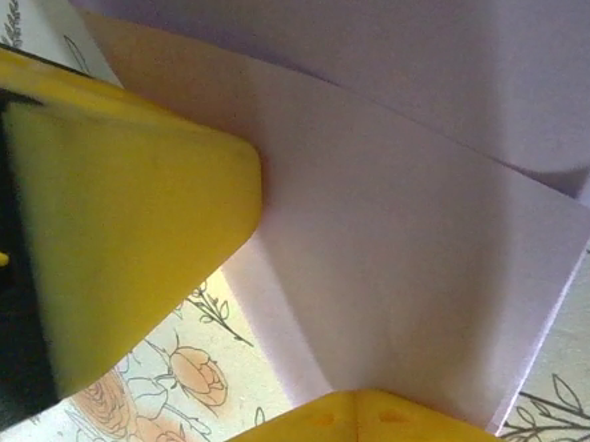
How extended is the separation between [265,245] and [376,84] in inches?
1.41

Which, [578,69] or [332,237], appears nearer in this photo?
[578,69]

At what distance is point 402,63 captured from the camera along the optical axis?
67 millimetres

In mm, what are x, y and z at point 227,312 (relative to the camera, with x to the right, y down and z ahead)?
(-14, 19, 109)

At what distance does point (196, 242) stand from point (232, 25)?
35 mm

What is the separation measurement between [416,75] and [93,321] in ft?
0.164

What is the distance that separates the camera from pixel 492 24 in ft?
0.191

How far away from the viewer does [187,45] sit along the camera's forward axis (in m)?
0.089

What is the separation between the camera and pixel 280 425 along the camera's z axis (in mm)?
78

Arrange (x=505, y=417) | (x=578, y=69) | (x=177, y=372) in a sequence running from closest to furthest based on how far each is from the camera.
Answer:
(x=578, y=69)
(x=505, y=417)
(x=177, y=372)

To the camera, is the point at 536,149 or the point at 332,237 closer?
the point at 536,149

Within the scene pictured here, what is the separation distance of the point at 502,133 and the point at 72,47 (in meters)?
0.090

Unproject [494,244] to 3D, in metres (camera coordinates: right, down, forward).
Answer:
(0.026, 0.003, 0.066)

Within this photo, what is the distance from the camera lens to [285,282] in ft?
0.305

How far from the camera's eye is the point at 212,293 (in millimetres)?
110

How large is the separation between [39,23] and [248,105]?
61 mm

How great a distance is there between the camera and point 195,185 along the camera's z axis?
0.241 feet

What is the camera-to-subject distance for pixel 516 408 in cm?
7.3

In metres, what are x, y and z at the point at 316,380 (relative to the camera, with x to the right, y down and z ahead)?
(0.004, 0.030, 0.097)

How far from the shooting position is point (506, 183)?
0.063m

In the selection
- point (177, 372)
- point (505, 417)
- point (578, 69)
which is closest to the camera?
point (578, 69)
